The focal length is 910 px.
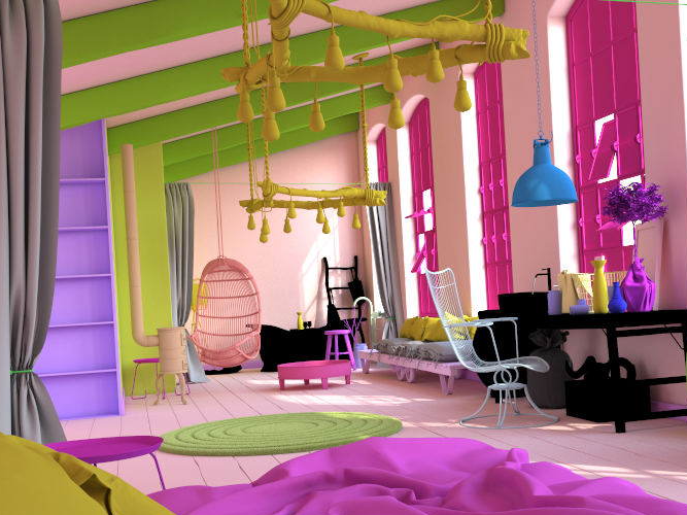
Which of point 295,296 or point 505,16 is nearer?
point 505,16

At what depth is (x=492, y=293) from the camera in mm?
10514

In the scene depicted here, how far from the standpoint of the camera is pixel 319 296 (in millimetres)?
15129

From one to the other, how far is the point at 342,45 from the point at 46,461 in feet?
24.2

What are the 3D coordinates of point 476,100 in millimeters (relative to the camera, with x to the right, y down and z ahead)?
(1559, -1835, 10742)

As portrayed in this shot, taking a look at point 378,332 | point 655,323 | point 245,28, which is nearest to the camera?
point 245,28

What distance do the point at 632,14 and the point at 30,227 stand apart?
513cm

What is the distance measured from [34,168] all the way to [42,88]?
45 centimetres

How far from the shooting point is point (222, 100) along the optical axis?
35.1 feet

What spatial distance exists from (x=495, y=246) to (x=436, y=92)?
2.32 meters

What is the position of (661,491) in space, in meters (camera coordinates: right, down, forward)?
(1.54, 1.13, 4.30)

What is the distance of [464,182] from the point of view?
10677 millimetres

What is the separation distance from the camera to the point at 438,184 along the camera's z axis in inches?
455

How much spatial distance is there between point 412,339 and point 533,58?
4.03 metres

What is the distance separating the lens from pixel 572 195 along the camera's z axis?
7.04 metres

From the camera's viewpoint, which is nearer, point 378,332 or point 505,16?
point 505,16

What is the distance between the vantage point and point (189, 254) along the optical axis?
12.9m

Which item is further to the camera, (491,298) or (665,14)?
(491,298)

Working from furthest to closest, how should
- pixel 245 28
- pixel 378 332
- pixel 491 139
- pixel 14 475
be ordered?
pixel 378 332 → pixel 491 139 → pixel 245 28 → pixel 14 475

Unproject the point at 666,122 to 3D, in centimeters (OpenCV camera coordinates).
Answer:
(236, -99, 662)

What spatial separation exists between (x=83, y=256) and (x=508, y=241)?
4.47 metres

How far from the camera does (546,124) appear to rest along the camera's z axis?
28.0ft

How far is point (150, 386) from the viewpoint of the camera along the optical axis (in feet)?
37.0
